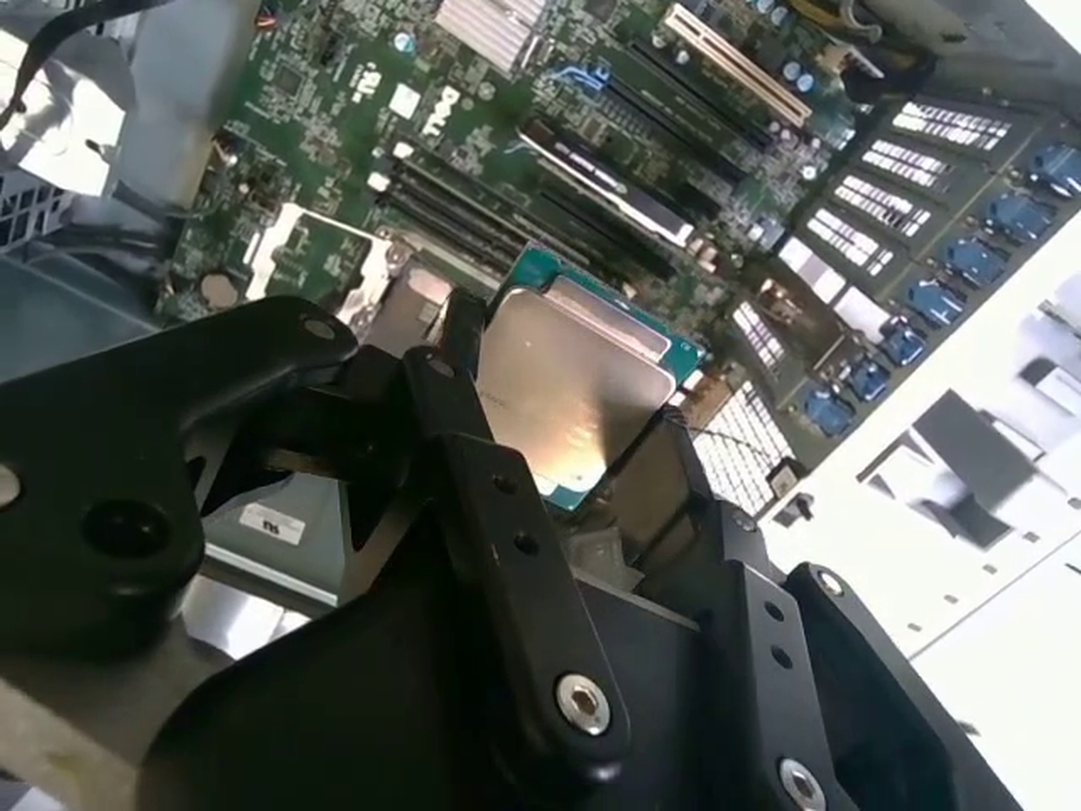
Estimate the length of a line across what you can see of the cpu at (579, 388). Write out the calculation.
True span ≈ 4.3 cm
Edge pixels: (490, 313), (636, 436)
Apparent span = sqrt((636 - 490)^2 + (436 - 313)^2) = 191 px
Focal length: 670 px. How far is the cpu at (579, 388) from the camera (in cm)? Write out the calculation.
Distance from the camera = focal length * true span / apparent span = 670 * 4.3 / 191 = 15.1 cm
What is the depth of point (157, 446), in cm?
7.1
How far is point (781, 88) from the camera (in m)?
0.322
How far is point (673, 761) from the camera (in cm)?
6.9
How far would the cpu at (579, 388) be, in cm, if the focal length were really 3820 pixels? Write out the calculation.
Distance from the camera = focal length * true span / apparent span = 3820 * 4.3 / 191 = 86.0 cm
